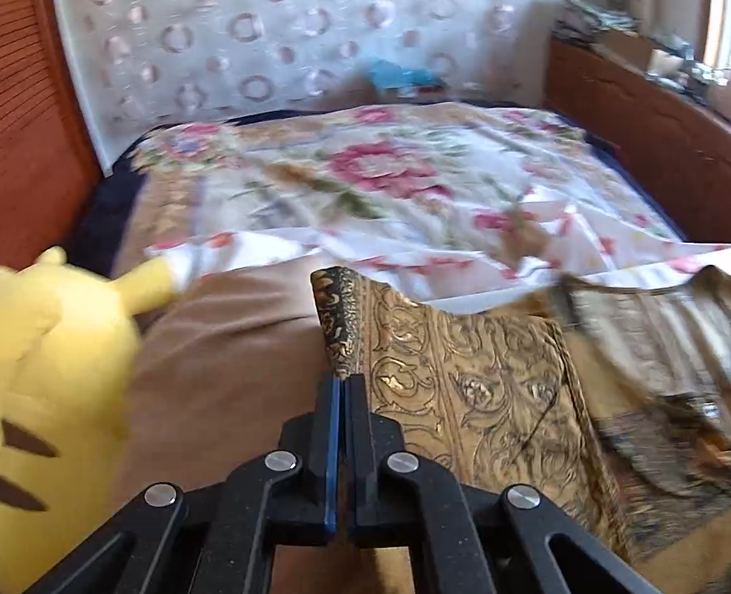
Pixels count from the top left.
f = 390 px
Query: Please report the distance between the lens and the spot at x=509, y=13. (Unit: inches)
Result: Looks like 57.1 in.
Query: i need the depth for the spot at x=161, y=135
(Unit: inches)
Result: Close to 38.1 in.
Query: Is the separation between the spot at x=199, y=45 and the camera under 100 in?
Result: yes
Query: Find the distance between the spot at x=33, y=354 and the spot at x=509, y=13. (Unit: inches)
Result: approx 84.5 in
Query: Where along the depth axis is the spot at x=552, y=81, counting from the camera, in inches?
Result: Roughly 67.7 in.
